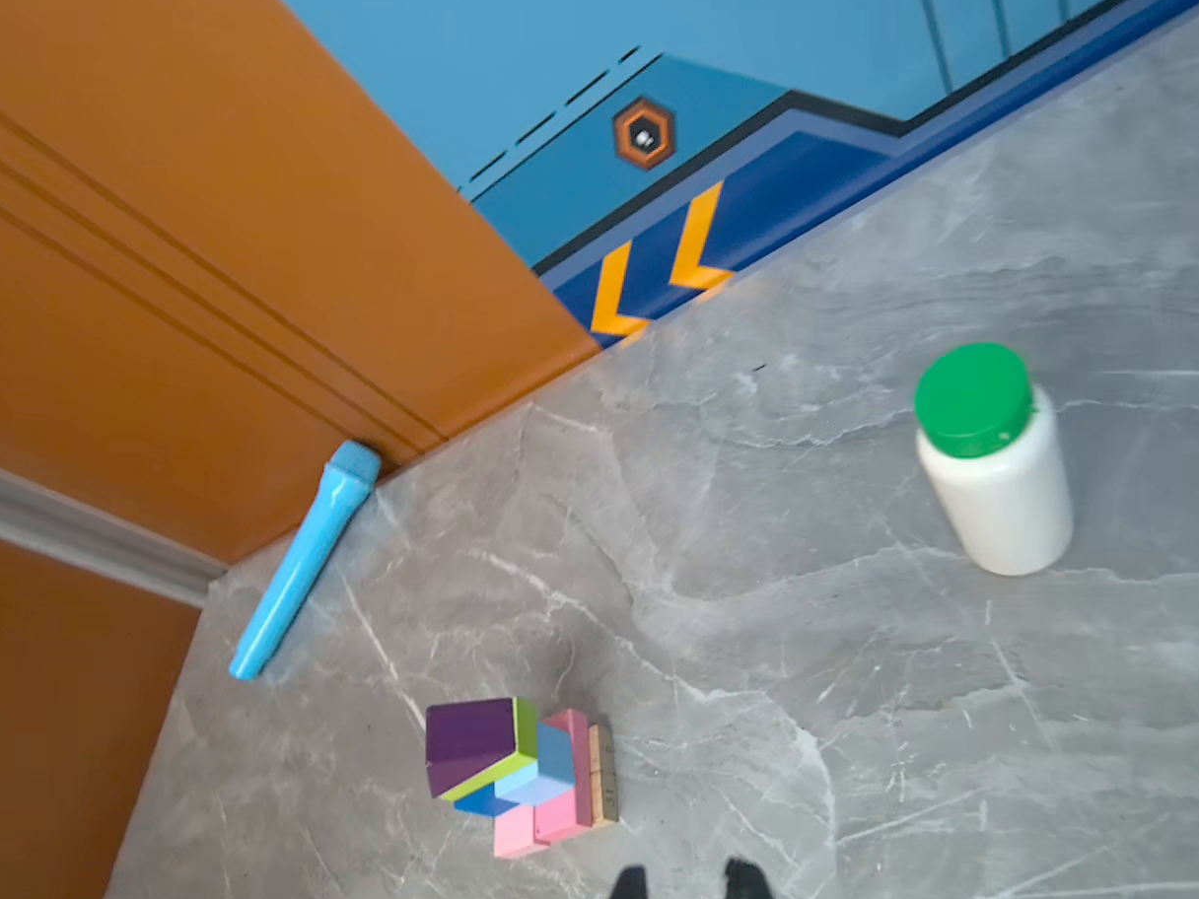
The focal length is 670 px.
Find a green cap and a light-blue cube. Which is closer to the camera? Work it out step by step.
Green cap: at (975, 404), depth ≈ 23.8 cm
Light-blue cube: at (547, 778), depth ≈ 34.1 cm
Comparison: 23.8 < 34.1
Closer to the camera: green cap
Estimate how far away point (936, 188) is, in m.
0.44
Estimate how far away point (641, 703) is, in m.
0.39
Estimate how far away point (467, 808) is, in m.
0.36
